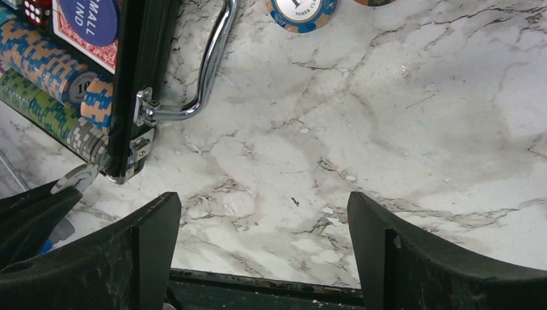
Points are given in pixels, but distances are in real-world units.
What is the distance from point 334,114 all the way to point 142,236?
147 millimetres

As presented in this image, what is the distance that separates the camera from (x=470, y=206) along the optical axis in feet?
0.694

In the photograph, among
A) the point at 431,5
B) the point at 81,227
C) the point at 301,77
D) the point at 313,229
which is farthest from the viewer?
the point at 81,227

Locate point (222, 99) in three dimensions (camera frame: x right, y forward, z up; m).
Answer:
(-0.037, 0.254, 0.040)

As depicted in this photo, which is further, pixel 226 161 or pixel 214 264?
pixel 214 264

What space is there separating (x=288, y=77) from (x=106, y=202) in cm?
30.1

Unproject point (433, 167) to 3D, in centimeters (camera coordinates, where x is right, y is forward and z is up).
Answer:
(9.6, 21.0, -0.8)

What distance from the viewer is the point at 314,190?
0.854 feet

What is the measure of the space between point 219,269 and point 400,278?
0.320m

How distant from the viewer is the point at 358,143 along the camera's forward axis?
0.224 metres

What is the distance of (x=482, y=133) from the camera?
18.7 centimetres

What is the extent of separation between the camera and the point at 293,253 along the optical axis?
309 mm

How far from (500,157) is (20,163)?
533 millimetres

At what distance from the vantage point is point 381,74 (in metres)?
0.194

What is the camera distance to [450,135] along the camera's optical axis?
0.640 feet

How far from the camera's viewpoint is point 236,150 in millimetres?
274

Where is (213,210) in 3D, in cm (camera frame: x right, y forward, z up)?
(-5.6, 32.8, -5.2)

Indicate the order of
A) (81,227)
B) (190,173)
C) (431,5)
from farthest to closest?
(81,227), (190,173), (431,5)

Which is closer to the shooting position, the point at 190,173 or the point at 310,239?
the point at 310,239

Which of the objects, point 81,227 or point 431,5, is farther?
point 81,227

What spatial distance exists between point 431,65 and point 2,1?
1.027 feet

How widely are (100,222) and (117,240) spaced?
0.401m

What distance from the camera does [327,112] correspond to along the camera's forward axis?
222 mm
